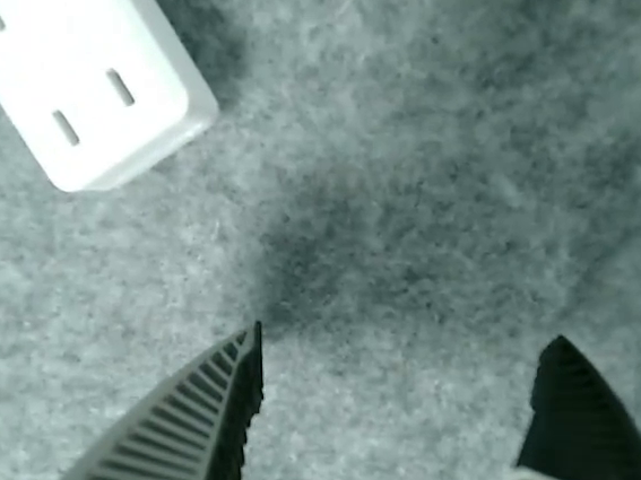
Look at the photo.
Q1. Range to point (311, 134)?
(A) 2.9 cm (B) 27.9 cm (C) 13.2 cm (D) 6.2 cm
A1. (C)

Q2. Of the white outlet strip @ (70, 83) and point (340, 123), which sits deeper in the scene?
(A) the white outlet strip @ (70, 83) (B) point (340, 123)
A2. (B)

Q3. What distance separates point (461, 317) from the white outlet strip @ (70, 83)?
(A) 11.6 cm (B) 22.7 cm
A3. (A)

